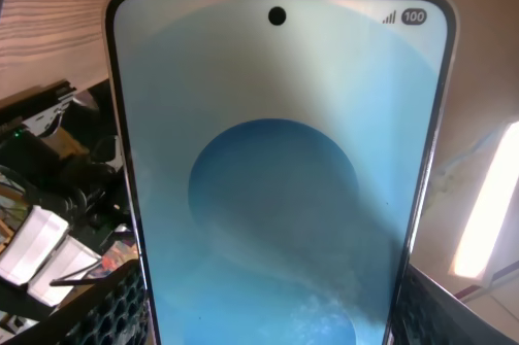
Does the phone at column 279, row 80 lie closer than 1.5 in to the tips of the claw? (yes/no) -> no
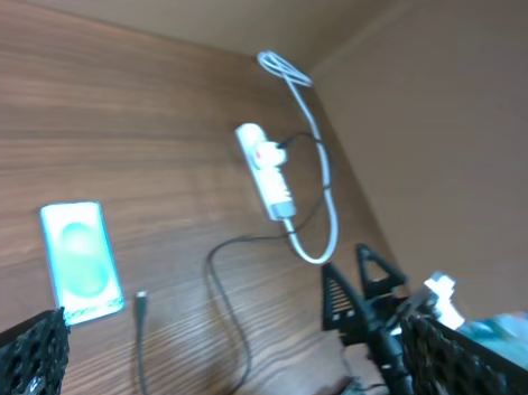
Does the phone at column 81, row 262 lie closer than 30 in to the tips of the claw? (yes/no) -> yes
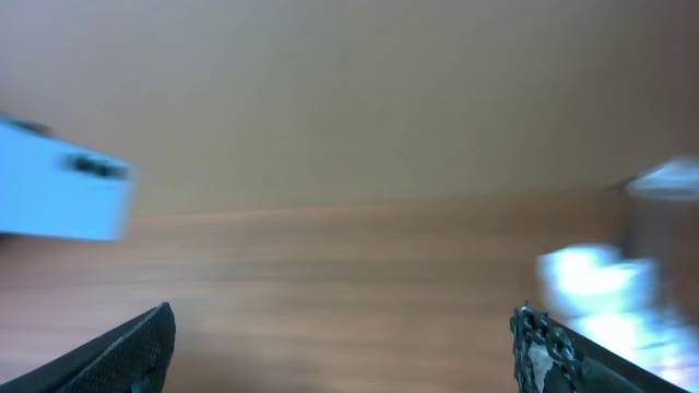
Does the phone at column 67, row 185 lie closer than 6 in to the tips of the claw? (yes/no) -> no
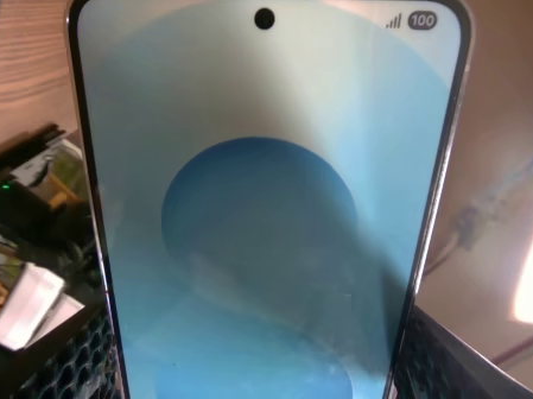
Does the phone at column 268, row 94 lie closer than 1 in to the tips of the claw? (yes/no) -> no
